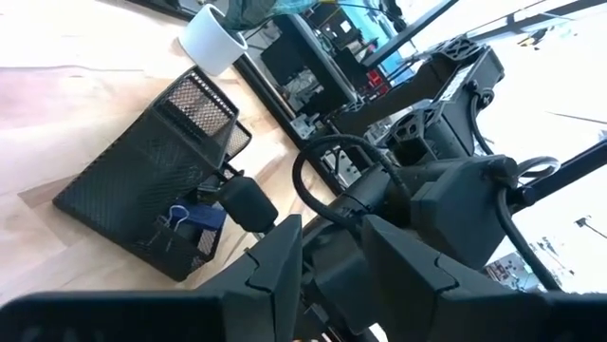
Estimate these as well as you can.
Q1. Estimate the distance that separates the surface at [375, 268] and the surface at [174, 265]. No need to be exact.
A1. about 0.20 m

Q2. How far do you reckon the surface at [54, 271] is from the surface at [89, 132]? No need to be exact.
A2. about 0.13 m

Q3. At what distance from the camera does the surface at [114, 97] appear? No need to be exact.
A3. about 0.31 m

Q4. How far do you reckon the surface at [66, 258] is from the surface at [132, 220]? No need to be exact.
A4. about 0.04 m

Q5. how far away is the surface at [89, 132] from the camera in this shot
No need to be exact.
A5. about 0.26 m

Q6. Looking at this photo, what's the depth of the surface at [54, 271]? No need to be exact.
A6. about 0.18 m

